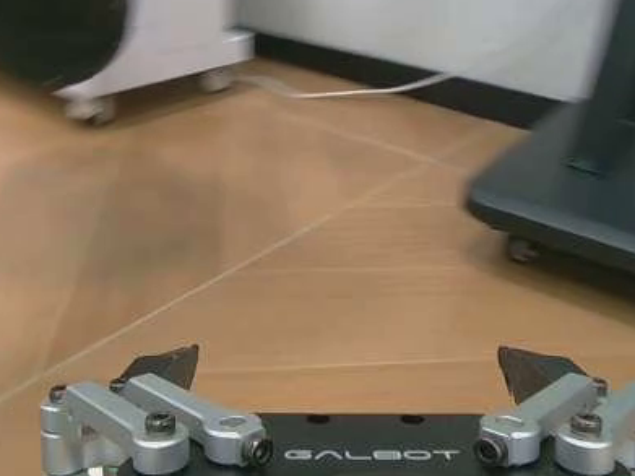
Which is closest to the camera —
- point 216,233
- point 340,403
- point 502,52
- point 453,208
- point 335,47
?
point 340,403

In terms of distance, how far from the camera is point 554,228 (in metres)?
0.566

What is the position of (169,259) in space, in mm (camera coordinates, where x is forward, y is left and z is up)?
(631, 147, -21)

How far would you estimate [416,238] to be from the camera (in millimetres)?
696

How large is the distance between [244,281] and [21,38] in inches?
11.46

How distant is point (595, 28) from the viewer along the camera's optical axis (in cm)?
90.9

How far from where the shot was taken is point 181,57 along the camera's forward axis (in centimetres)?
97.4

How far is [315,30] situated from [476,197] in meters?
0.740

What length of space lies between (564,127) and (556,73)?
0.790 ft

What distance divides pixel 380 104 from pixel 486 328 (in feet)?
2.071

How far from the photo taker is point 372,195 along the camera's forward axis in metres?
0.787

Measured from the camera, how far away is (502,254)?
2.217 ft

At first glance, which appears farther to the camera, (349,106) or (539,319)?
(349,106)

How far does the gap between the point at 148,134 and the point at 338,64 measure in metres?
0.448

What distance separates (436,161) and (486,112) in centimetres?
22.8

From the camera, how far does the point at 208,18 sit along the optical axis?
3.253 ft

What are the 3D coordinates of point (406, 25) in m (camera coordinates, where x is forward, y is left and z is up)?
(1.102, -0.157, 0.375)

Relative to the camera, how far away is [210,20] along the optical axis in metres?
0.996

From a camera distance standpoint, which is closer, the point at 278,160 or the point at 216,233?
the point at 216,233

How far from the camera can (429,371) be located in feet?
1.671

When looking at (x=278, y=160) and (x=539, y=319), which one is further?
(x=278, y=160)

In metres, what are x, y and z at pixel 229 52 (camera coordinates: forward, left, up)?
(1.055, 0.148, 0.312)

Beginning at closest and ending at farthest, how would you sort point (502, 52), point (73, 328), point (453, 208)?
point (73, 328) → point (453, 208) → point (502, 52)
